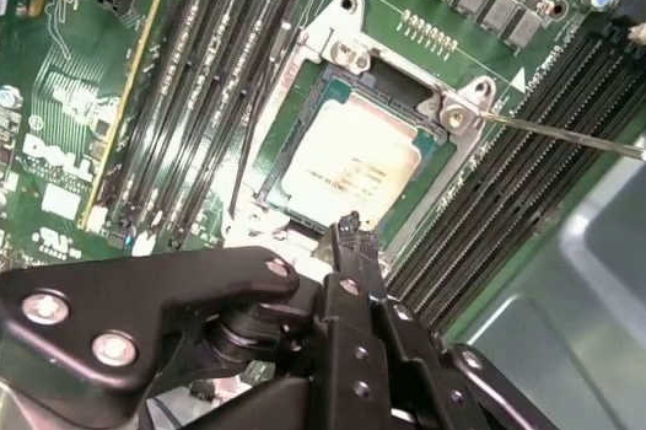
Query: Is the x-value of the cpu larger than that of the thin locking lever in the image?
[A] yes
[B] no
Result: [B] no
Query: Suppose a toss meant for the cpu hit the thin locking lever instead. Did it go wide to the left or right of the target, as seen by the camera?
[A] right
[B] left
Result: [A] right
